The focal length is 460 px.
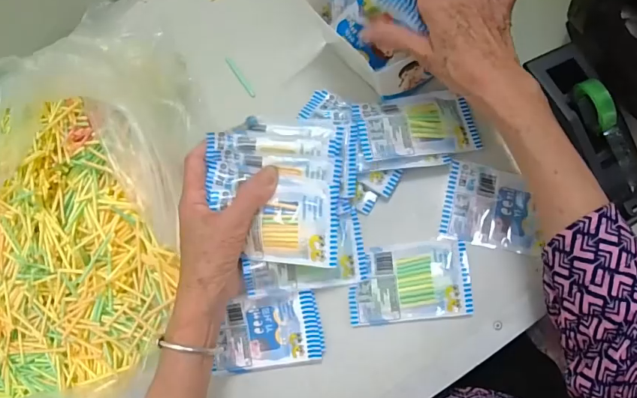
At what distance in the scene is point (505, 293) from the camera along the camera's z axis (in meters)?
0.359

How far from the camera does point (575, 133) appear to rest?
316 mm

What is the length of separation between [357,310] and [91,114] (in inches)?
13.08

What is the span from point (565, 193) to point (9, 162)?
0.527 metres

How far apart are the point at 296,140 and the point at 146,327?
0.758 ft

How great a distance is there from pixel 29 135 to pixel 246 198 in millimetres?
286

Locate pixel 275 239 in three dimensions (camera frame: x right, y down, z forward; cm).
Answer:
(-3.4, 3.2, 36.8)

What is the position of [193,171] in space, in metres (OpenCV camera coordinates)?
(-0.101, -0.024, 0.370)

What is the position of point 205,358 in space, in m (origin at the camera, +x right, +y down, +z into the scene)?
(-0.091, 0.125, 0.343)

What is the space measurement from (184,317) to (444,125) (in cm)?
27.0

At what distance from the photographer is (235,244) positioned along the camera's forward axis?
13.92 inches

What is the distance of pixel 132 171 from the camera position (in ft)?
1.425

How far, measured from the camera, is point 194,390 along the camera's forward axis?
33.3 centimetres

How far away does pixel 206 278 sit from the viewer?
0.340 meters

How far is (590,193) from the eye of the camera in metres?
0.273

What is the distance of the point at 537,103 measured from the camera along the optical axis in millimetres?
288

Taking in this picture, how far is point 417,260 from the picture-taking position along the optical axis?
0.381 meters
